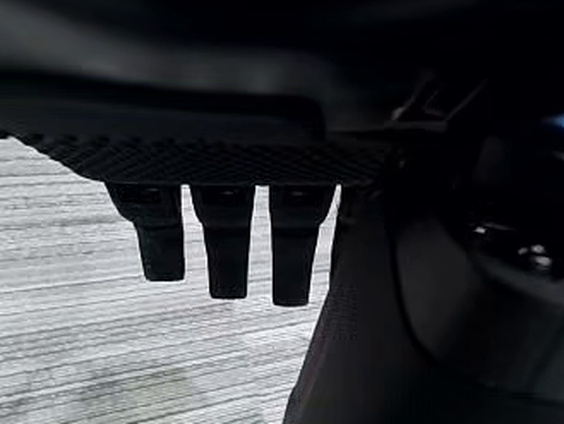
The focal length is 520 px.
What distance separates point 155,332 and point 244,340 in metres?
0.098

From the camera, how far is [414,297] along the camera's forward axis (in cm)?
5.3

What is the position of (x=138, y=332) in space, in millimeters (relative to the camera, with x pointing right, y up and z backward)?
(-152, -126, -534)

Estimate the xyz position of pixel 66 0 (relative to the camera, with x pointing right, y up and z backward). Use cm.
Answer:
(-1.9, 1.8, -4.9)

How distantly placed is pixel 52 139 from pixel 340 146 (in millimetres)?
40

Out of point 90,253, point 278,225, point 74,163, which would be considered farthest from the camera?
point 90,253

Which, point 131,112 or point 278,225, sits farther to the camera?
point 278,225

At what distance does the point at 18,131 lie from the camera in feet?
0.216

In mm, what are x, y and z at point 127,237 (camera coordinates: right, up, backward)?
(-169, -29, -566)

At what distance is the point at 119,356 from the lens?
0.521 meters

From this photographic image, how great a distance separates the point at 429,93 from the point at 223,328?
0.535m

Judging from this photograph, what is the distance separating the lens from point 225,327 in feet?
1.860

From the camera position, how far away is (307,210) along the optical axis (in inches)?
4.84

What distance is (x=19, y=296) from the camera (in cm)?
51.3

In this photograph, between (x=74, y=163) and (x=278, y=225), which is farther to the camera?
(x=278, y=225)

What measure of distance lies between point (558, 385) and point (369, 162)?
3.5 cm

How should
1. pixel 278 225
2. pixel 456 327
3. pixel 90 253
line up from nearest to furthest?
pixel 456 327, pixel 278 225, pixel 90 253

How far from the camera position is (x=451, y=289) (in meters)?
0.050

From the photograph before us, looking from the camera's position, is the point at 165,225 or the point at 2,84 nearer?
the point at 2,84

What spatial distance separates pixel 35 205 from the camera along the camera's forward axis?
21.53 inches

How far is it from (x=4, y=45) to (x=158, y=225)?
0.324ft

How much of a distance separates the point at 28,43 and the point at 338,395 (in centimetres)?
5.1

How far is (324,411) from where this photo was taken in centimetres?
6.5
